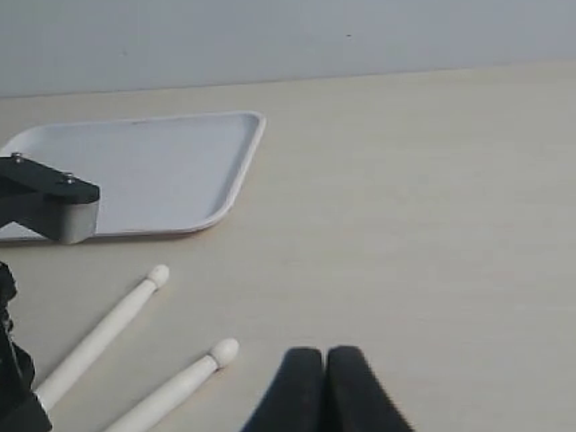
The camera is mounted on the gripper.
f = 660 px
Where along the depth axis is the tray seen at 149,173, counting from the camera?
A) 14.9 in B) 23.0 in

B)

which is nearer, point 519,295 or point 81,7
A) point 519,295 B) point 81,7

A)

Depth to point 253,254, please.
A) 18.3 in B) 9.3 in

A)

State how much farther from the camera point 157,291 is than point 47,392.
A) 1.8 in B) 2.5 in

B)

